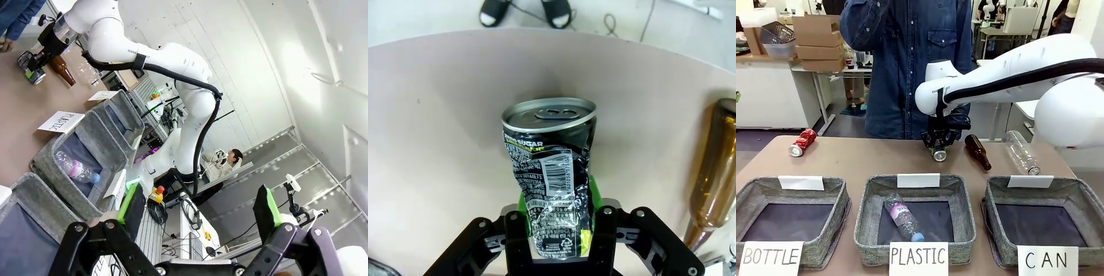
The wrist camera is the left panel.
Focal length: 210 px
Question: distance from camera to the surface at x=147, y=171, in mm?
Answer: 933 millimeters

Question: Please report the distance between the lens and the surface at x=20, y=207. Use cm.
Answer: 31.2 centimeters

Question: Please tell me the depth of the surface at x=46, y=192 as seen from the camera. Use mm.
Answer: 317 millimeters

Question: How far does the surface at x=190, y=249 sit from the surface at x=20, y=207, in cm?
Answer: 81.6 centimeters

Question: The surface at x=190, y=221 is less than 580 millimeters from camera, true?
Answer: nope

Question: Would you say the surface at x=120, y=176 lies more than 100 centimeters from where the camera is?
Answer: nope

